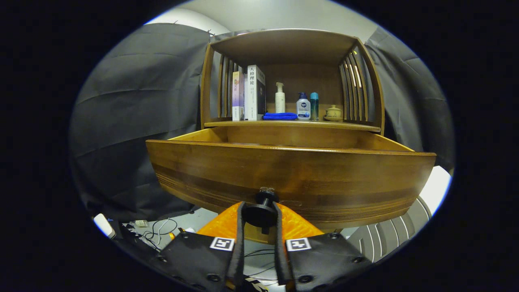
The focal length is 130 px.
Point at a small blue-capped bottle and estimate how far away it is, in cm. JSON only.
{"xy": [303, 107], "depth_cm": 51.8}
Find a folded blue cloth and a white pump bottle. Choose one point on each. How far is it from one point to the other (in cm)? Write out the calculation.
Folded blue cloth: at (279, 116), depth ≈ 50.4 cm
White pump bottle: at (279, 98), depth ≈ 54.0 cm
Difference in the image plane ≈ 10.9 cm
Depth difference = 54.0 − 50.4 = 3.6 cm
Total distance = √(difference in the image plane² + depth difference²) = √(10.9² + 3.6²) = 11.5 cm
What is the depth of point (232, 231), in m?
0.079
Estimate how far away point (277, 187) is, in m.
0.156
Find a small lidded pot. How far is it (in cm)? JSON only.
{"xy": [333, 113], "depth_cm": 50.0}
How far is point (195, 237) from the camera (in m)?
0.061
